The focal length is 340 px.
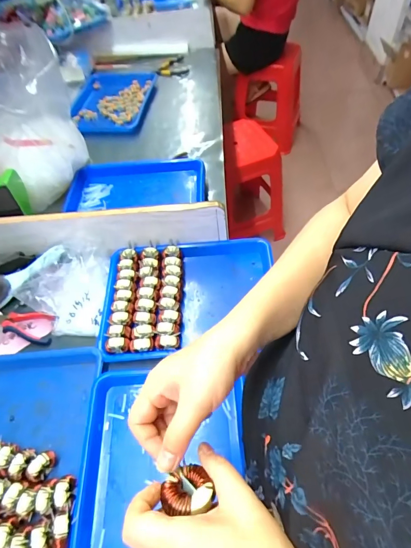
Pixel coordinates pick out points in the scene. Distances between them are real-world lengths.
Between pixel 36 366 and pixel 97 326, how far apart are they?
12.8 centimetres

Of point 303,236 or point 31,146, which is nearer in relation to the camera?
point 303,236

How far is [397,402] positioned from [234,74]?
190.0cm

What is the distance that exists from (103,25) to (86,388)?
1.272 m

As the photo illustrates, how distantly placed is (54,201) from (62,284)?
313 millimetres

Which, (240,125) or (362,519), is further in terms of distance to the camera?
(240,125)

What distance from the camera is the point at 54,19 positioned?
1160 millimetres

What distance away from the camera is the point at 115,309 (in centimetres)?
62.1

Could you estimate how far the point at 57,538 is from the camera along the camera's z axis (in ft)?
1.409

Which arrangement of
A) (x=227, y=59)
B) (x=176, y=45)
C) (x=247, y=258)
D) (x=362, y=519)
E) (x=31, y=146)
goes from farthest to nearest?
(x=227, y=59), (x=176, y=45), (x=31, y=146), (x=247, y=258), (x=362, y=519)

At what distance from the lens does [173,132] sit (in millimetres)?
982

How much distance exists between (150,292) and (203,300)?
102mm

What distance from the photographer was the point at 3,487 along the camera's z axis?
1.543ft

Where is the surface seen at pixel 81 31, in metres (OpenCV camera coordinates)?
(-0.440, -0.860, 1.200)

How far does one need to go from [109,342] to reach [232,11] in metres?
1.622

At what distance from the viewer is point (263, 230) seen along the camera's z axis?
1517mm

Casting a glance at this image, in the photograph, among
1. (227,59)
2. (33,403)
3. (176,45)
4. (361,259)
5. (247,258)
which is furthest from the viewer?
(227,59)

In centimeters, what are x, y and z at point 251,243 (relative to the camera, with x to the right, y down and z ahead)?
(9.5, -6.3, 69.7)

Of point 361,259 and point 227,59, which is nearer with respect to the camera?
point 361,259

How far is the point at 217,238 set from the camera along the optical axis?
0.697m

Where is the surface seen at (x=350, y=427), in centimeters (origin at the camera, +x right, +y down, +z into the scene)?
(7.9, 8.3, 18.4)

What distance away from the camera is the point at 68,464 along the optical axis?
50.4cm

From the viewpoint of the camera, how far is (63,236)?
0.696 m
